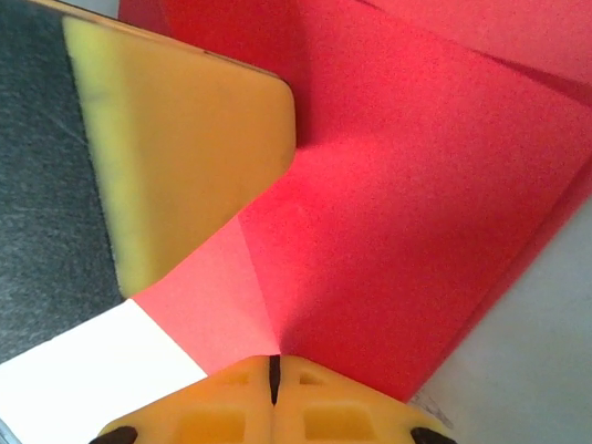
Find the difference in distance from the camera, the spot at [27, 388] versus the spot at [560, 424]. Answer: roughly 15.1 centimeters
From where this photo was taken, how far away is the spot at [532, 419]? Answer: roughly 7.5 centimeters
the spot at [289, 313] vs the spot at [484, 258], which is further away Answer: the spot at [289, 313]
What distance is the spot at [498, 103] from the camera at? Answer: roughly 6.2 centimeters
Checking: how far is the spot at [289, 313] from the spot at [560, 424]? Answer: roughly 5.2 centimeters
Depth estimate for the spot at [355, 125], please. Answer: roughly 7.5 centimeters
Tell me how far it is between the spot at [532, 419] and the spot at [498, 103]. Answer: roughly 5.2 centimeters
